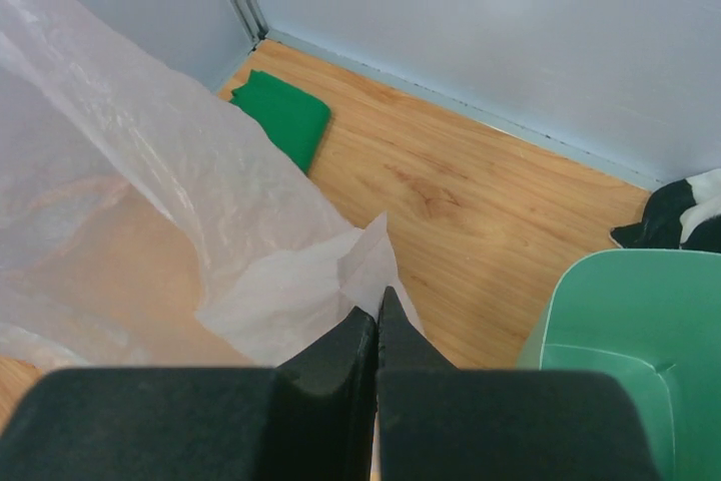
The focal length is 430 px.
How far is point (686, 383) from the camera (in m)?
0.46
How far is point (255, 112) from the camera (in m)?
0.65
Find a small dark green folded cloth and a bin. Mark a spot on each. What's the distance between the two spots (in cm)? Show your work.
Small dark green folded cloth: pixel (283, 116), depth ≈ 64.4 cm
Bin: pixel (698, 351), depth ≈ 41.2 cm
Offset across the image ≈ 54.6 cm
Depth offset = 64.4 - 41.2 = 23.2 cm
Total distance = sqrt(offset across the image^2 + depth offset^2) = sqrt(54.6^2 + 23.2^2) = 59.3 cm
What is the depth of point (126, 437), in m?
0.03
